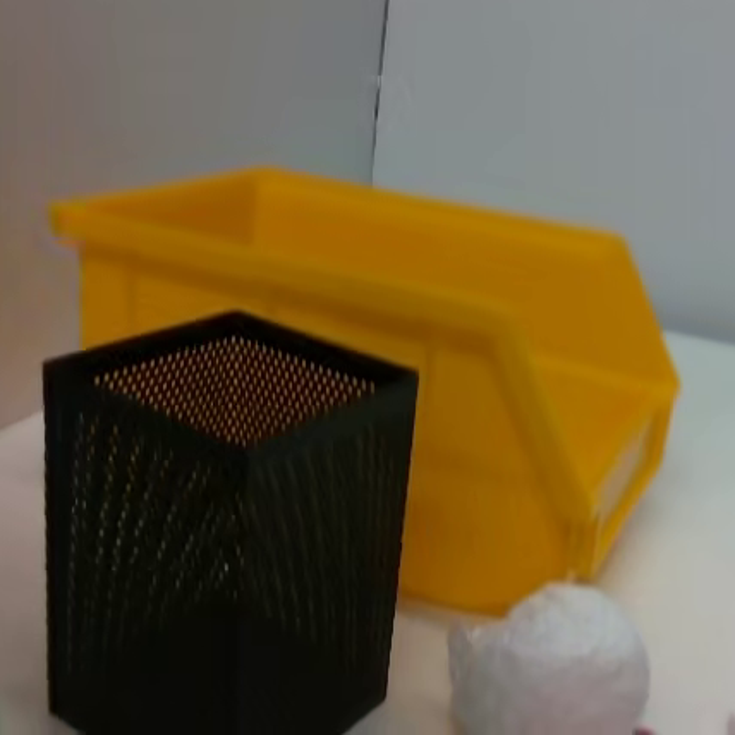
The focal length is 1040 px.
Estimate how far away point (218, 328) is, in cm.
34.9
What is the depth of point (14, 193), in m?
0.47
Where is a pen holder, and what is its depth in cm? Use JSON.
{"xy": [230, 541], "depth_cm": 27.0}
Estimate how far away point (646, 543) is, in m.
0.50
